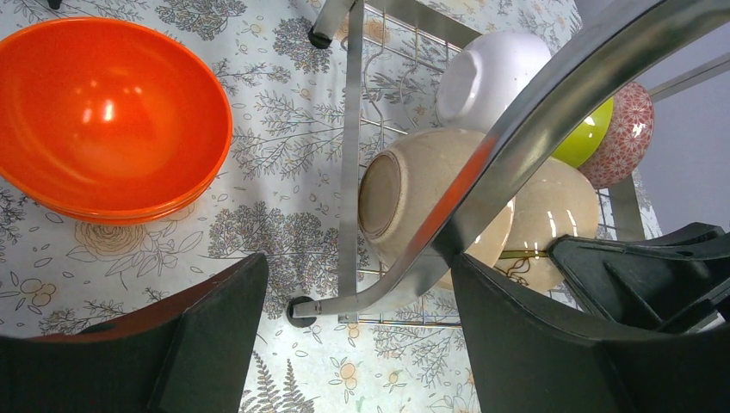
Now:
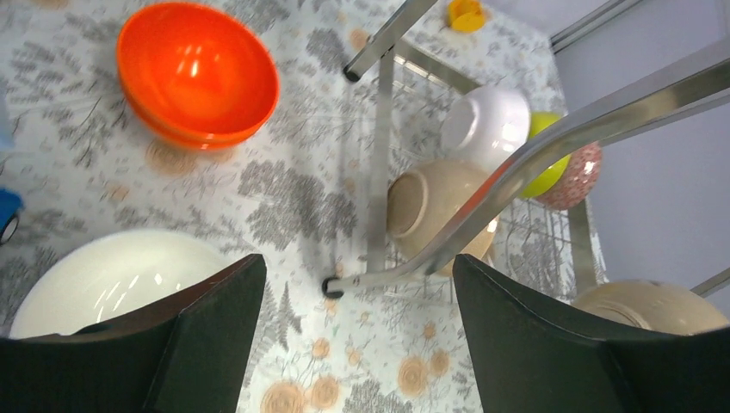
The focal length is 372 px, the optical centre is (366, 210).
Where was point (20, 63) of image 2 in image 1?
out of view
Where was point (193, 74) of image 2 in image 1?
[108, 118]
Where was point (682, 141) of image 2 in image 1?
out of view
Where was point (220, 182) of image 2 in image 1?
[183, 247]
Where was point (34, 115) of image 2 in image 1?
out of view
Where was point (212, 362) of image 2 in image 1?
on the gripper
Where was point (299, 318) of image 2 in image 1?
[311, 402]
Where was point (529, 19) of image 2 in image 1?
out of view
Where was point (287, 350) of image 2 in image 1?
out of view
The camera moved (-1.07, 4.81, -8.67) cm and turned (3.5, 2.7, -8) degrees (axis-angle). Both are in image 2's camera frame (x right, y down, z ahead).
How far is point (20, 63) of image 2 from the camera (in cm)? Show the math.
In image 1: out of view, so can't triangulate
Depth by eye ~ 27.7 cm
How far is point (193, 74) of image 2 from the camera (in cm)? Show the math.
In image 1: (108, 118)
Lens distortion: small
With the camera's turn undone = (108, 118) rotated by (-3.5, -2.7, 8) degrees = (100, 102)
Parallax in x = 100 - 193 = -93 px
Pixels from centre = 100 - 366 = -266 px
Depth = (focal length * move right - pixels from centre * move ahead) / parallax = (372 * (-1.07) - (-266) * (-8.67)) / (-93) = (-398.04 - 2306.22) / (-93) = -2704.26 / (-93) = 29.1 cm
